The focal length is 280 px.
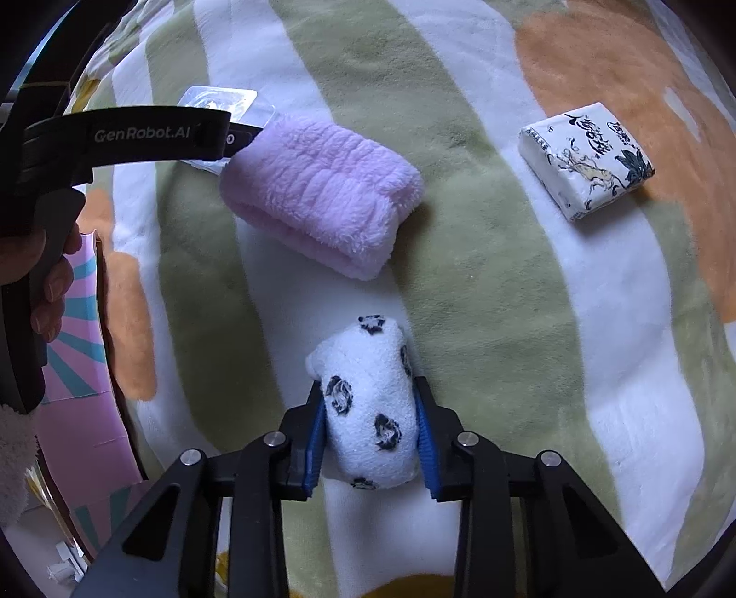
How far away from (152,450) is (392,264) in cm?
20.8

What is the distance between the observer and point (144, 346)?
14.2cm

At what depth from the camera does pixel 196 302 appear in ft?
0.433

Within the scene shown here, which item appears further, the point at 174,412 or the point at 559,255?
the point at 174,412

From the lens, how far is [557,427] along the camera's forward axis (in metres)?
0.094

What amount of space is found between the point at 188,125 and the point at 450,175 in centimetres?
10.3

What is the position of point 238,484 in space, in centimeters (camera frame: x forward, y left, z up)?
(5.6, 3.3, -4.4)

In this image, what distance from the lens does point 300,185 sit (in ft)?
0.288

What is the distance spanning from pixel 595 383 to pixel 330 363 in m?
0.114

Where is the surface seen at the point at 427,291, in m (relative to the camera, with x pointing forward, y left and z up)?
(0.107, -0.023, 0.008)

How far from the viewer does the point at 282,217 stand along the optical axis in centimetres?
9.3

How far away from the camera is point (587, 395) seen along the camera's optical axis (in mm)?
91

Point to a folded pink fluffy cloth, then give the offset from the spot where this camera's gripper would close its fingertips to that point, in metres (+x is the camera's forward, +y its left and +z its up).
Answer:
(322, 193), offset (-0.040, 0.017, 0.077)

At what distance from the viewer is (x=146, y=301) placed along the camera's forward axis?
0.463 feet

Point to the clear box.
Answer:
[216, 99]

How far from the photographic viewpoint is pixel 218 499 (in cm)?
6.2

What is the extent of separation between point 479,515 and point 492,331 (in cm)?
7.0

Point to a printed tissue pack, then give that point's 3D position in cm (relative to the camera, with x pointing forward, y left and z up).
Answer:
(587, 159), at (7.4, -8.8, 6.1)

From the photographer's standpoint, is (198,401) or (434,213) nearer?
(434,213)
